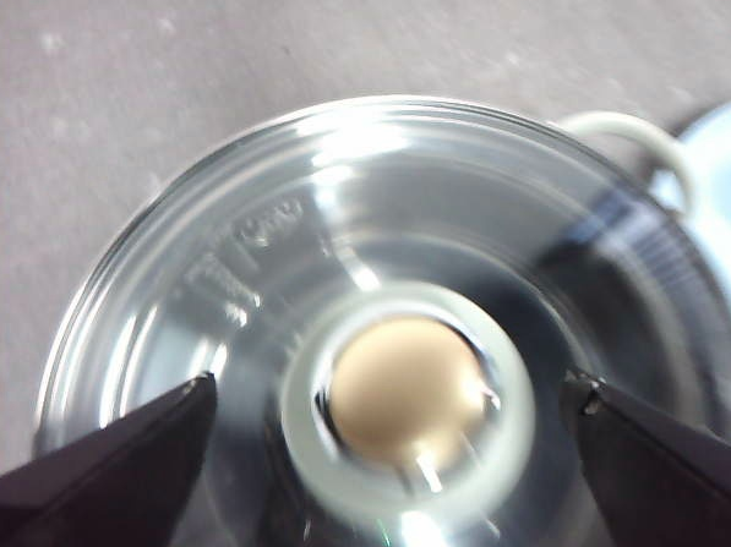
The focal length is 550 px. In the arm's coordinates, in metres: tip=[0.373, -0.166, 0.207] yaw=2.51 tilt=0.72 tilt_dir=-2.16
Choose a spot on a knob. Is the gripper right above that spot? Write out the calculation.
Knob: pixel (407, 389)
Where the gripper would land: (393, 394)
Offset right in the image ~ 0.004 m
Offset up in the image ~ 0.002 m
Image right, in the arm's axes = (cos(yaw), sin(yaw)) = (cos(2.51), sin(2.51)) = (-0.807, 0.590)
Image up, in the arm's axes = (-sin(yaw), cos(yaw)) = (-0.590, -0.807)
Move = offset right * image right + offset up * image up = 0.004 * (-0.807, 0.590) + 0.002 * (-0.590, -0.807) = (-0.004, 0.001) m
Goal = tip + move = (0.373, -0.166) + (-0.004, 0.001) = (0.369, -0.165) m
Distance to move = sqrt((-0.004)**2 + 0.001**2) = 0.004 m
Lined up (within 0.02 m)? 0.004 < 0.02, so yes
